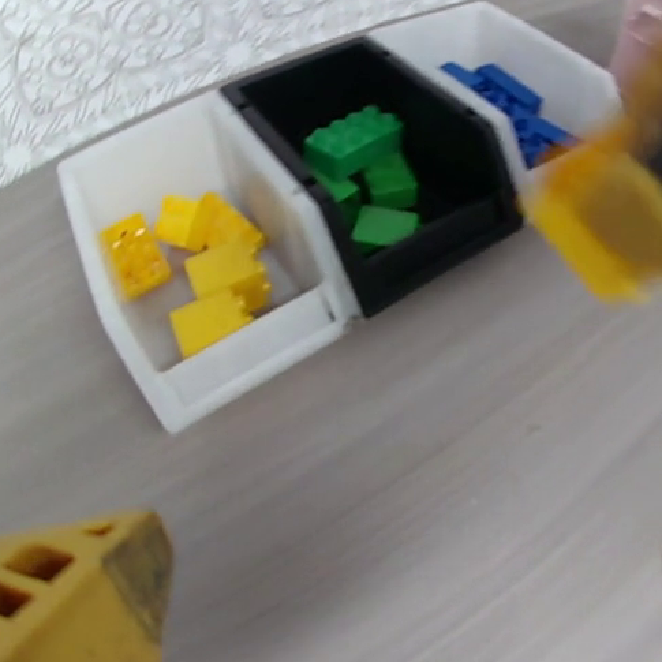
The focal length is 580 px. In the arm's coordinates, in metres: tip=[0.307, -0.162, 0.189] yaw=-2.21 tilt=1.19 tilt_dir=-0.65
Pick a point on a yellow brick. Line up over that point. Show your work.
Yellow brick: pixel (139, 265)
Spot straight below the gripper: (399, 633)
Offset right in the picture: about -0.165 m
Offset up in the picture: about 0.199 m
Picture right, in the arm's axes = (cos(yaw), sin(yaw)) = (cos(-2.21), sin(-2.21)) = (-0.597, -0.803)
Picture up, in the arm's axes = (-sin(yaw), cos(yaw)) = (0.803, -0.597)
Move = offset right * picture right + offset up * picture up = -0.165 * (-0.597, -0.803) + 0.199 * (0.803, -0.597) = (0.258, 0.014) m
Target = tip + move = (0.307, -0.162) + (0.258, 0.014) = (0.565, -0.148) m
Distance to move = sqrt(0.258^2 + 0.014^2) = 0.258 m
Lined up already (within 0.02 m)? 0.258 >= 0.02, so no
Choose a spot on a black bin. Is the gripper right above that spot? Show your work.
Black bin: pixel (440, 145)
Spot straight below the gripper: (399, 633)
Offset right in the picture: about 0.023 m
Offset up in the picture: about 0.285 m
Picture right, in the arm's axes = (cos(yaw), sin(yaw)) = (cos(-2.21), sin(-2.21)) = (-0.597, -0.803)
Picture up, in the arm's axes = (-sin(yaw), cos(yaw)) = (0.803, -0.597)
Move = offset right * picture right + offset up * picture up = 0.023 * (-0.597, -0.803) + 0.285 * (0.803, -0.597) = (0.215, -0.189) m
Target = tip + move = (0.307, -0.162) + (0.215, -0.189) = (0.522, -0.351) m
Distance to move = sqrt(0.215^2 + (-0.189)^2) = 0.286 m
Lined up (within 0.02 m)? 0.286 >= 0.02, so no
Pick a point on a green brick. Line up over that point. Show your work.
Green brick: pixel (389, 179)
Spot straight below the gripper: (399, 633)
Offset right in the picture: about -0.010 m
Offset up in the picture: about 0.274 m
Picture right, in the arm's axes = (cos(yaw), sin(yaw)) = (cos(-2.21), sin(-2.21)) = (-0.597, -0.803)
Picture up, in the arm's axes = (-sin(yaw), cos(yaw)) = (0.803, -0.597)
Move = offset right * picture right + offset up * picture up = -0.010 * (-0.597, -0.803) + 0.274 * (0.803, -0.597) = (0.226, -0.156) m
Target = tip + move = (0.307, -0.162) + (0.226, -0.156) = (0.533, -0.318) m
Distance to move = sqrt(0.226^2 + (-0.156)^2) = 0.275 m
Lined up already (within 0.02 m)? 0.275 >= 0.02, so no
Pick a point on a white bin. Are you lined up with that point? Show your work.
White bin: pixel (197, 148)
Spot straight below the gripper: (399, 633)
Offset right in the picture: about -0.142 m
Offset up in the picture: about 0.281 m
Picture right, in the arm's axes = (cos(yaw), sin(yaw)) = (cos(-2.21), sin(-2.21)) = (-0.597, -0.803)
Picture up, in the arm's axes = (-sin(yaw), cos(yaw)) = (0.803, -0.597)
Move = offset right * picture right + offset up * picture up = -0.142 * (-0.597, -0.803) + 0.281 * (0.803, -0.597) = (0.310, -0.054) m
Target = tip + move = (0.307, -0.162) + (0.310, -0.054) = (0.617, -0.216) m
Distance to move = sqrt(0.310^2 + (-0.054)^2) = 0.315 m
Lined up (within 0.02 m)? 0.315 >= 0.02, so no
